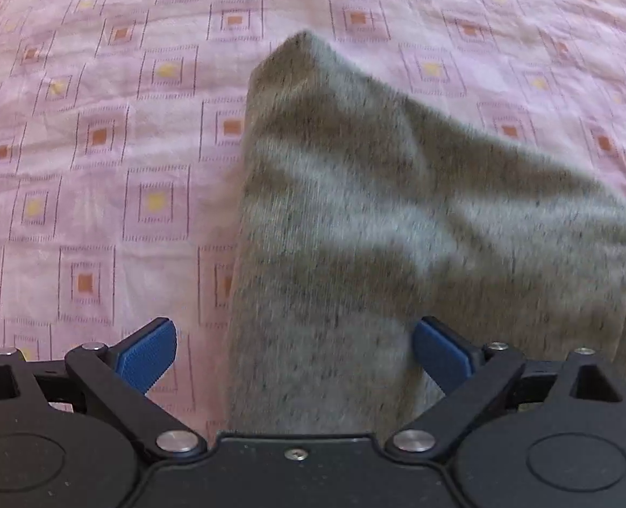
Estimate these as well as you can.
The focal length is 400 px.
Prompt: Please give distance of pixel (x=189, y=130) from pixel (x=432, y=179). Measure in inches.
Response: ~5.3 in

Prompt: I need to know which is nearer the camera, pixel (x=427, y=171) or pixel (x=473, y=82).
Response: Pixel (x=427, y=171)

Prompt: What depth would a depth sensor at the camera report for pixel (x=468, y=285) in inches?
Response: ~5.9 in

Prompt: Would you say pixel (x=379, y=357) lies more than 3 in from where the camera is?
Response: Yes

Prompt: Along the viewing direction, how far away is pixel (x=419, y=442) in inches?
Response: ~2.4 in

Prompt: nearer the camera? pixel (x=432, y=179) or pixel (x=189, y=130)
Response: Pixel (x=432, y=179)

